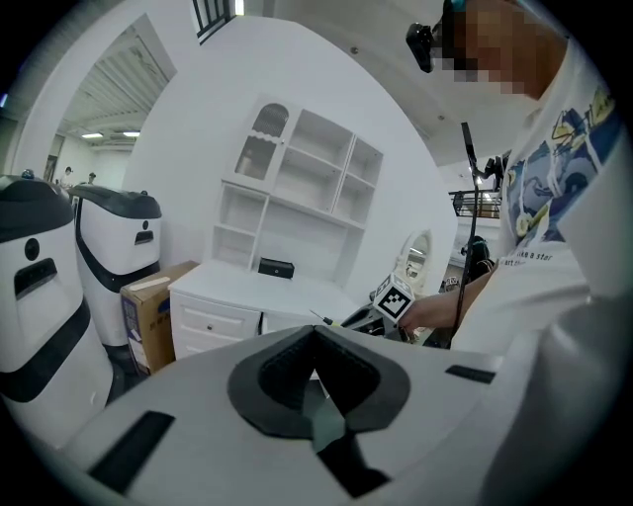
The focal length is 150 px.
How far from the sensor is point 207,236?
0.741m

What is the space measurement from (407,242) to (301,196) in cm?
118.0

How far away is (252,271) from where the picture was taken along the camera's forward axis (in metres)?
0.923

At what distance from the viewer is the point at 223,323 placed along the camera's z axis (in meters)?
0.513

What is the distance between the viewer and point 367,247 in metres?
1.274

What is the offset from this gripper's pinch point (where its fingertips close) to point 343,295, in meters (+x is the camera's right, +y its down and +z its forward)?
(0.193, 0.249, 0.893)

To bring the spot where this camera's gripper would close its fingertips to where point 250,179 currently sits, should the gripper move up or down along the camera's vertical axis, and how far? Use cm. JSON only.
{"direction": "up", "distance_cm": 45.7}

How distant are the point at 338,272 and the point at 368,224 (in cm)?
44.6

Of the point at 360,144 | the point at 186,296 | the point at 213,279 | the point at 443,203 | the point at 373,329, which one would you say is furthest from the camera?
the point at 443,203

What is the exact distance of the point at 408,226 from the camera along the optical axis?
4.620ft

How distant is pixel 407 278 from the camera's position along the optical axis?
1.532 metres

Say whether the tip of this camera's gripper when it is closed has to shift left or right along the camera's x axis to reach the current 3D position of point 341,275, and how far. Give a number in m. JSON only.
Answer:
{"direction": "right", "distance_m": 0.205}

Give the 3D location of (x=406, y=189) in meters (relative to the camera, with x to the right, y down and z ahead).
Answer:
(0.924, -0.643, 1.310)

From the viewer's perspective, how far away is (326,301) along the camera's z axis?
82.1 cm

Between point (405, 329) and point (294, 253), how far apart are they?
3.047 ft

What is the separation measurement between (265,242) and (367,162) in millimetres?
1064

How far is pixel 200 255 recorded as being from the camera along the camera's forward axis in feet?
3.075

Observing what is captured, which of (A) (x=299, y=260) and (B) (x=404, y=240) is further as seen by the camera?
(B) (x=404, y=240)

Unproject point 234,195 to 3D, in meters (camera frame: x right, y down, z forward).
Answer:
(-0.545, -0.393, 0.914)

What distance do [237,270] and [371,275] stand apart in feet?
3.725

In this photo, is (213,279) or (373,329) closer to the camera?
(373,329)

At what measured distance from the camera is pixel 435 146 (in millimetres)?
3674

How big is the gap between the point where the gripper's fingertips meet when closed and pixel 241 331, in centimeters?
60.1

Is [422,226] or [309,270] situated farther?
[422,226]

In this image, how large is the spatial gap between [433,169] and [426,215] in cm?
63.6

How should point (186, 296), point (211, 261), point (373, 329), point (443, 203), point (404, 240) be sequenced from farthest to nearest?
1. point (443, 203)
2. point (404, 240)
3. point (211, 261)
4. point (186, 296)
5. point (373, 329)

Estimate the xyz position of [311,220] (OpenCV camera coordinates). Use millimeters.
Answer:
(-28, -241, 1116)
